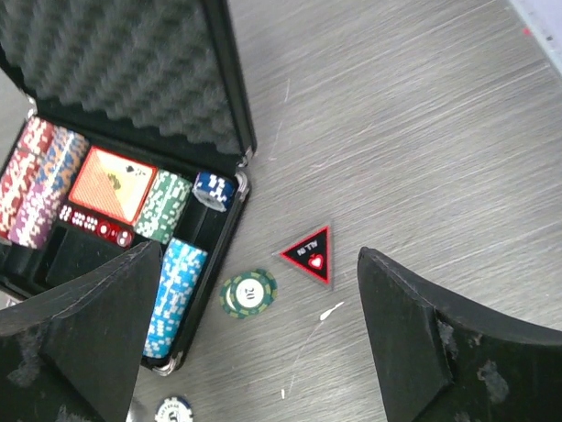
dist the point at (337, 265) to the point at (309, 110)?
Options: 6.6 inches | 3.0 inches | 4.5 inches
6.6 inches
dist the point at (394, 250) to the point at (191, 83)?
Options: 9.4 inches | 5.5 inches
9.4 inches
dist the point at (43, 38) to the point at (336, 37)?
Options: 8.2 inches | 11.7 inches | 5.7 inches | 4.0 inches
11.7 inches
